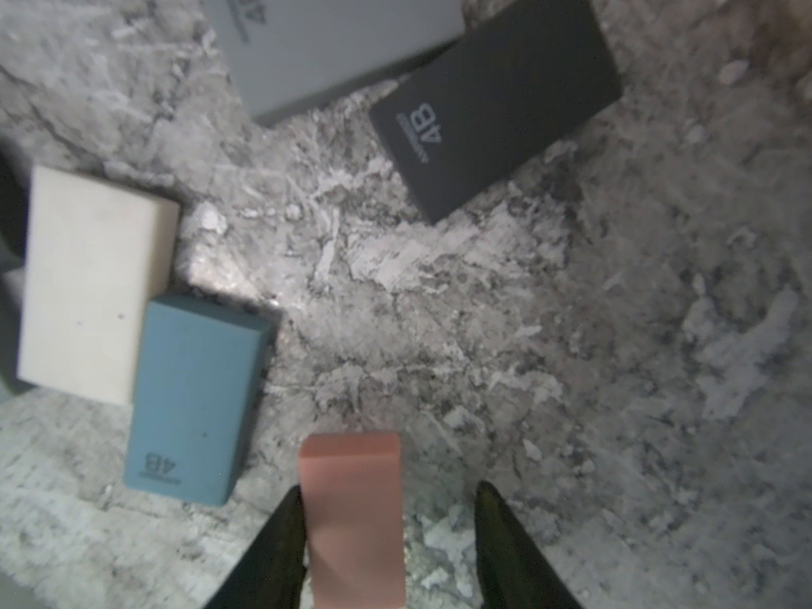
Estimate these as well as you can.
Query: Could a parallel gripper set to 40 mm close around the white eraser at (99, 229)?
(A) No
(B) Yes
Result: (B)
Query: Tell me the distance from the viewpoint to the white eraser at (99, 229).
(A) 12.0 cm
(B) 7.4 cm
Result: (B)
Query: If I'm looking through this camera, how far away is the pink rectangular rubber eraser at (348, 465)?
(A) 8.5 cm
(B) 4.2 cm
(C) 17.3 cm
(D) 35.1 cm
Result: (A)
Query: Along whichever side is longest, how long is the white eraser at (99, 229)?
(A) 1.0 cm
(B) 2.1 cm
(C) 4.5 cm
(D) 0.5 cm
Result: (C)
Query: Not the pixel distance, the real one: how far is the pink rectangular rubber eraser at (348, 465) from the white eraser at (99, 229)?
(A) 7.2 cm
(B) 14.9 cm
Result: (A)
